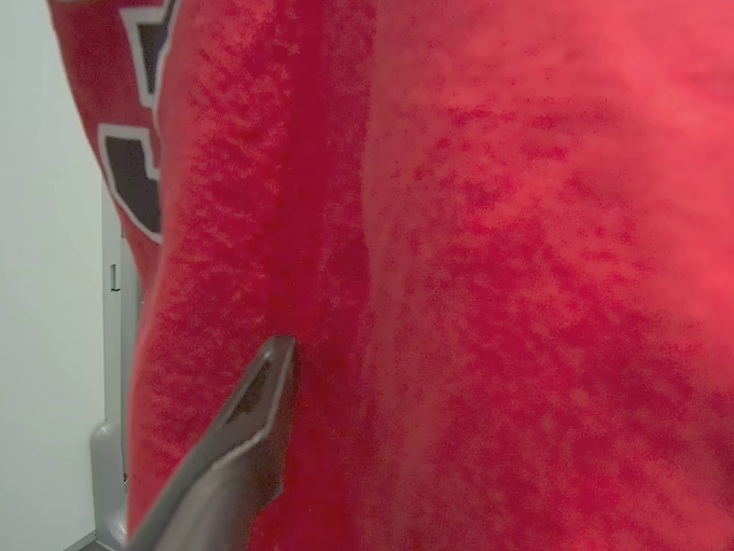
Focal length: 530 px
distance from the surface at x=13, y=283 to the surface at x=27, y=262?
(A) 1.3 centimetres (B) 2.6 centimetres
(B) 2.6 centimetres
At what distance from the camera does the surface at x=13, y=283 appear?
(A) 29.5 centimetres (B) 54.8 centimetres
(B) 54.8 centimetres
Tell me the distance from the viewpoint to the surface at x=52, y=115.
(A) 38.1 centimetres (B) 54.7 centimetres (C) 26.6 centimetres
(B) 54.7 centimetres
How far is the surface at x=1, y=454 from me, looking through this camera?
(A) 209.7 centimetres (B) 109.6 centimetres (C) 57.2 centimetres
(C) 57.2 centimetres
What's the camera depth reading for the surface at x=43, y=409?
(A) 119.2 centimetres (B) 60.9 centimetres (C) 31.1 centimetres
(B) 60.9 centimetres
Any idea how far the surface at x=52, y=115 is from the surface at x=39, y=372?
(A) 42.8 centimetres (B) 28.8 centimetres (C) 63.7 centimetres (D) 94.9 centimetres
(B) 28.8 centimetres
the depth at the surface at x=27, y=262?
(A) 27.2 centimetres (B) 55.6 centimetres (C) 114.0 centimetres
(B) 55.6 centimetres
